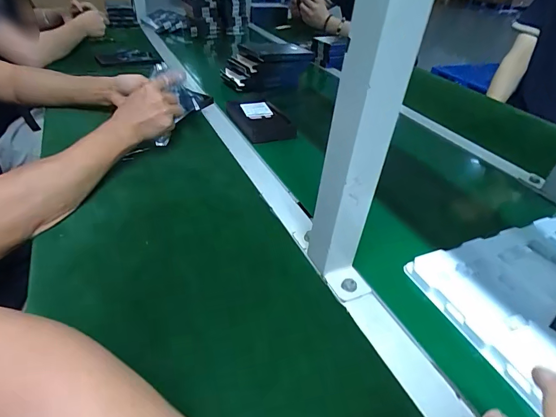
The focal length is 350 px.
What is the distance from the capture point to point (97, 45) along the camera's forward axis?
1.08 m

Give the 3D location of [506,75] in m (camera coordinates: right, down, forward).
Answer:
(0.806, -0.471, 1.282)

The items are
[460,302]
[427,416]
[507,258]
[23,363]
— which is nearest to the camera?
[23,363]

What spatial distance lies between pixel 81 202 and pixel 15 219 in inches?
3.24

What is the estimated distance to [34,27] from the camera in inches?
32.36

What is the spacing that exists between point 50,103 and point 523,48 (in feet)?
4.68

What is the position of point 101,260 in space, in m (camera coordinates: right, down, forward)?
(-0.203, 0.060, 0.392)

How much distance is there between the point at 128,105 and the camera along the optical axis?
528mm

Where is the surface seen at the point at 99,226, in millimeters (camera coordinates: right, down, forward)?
(-229, 23, 439)

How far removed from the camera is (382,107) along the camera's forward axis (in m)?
0.30

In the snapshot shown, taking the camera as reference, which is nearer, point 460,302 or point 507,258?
point 460,302

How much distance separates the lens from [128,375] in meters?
0.24

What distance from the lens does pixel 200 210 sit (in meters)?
0.49

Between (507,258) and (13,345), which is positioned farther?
(507,258)

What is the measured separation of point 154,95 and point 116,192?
159 mm

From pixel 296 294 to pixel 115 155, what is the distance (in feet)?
1.02

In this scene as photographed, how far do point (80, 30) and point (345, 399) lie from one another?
124.9 cm

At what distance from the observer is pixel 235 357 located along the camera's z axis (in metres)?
0.32

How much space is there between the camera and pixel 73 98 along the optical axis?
0.69m

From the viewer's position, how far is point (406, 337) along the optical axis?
359mm

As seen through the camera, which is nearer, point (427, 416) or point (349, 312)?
point (427, 416)

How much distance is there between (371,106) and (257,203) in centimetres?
25.6

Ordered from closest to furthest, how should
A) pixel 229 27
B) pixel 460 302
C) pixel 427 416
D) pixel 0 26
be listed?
pixel 427 416
pixel 460 302
pixel 0 26
pixel 229 27
